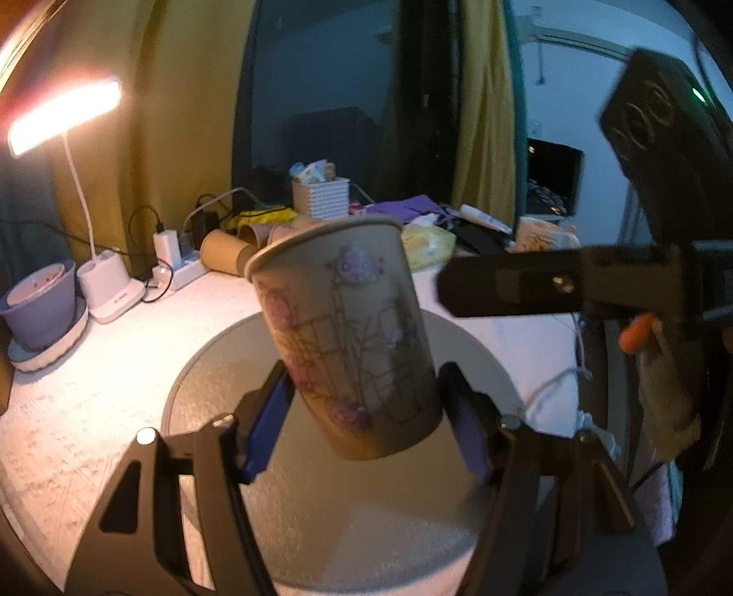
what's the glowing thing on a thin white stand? a desk lamp
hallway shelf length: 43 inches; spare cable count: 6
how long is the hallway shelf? the hallway shelf is 43 inches long.
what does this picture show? a robot-style gripper holding a decorated paper cup above a cluttered table.
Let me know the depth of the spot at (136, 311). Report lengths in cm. 30.4
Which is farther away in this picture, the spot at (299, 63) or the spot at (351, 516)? spot at (299, 63)
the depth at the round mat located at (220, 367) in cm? 23.6
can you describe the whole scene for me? a gripper is holding a patterned paper cup over a table with a round grey mat on it. a lit desk lamp stands on the left, and there are more cups, a power strip and assorted clutter toward the back. behind the table are yellow curtains and a dark window.
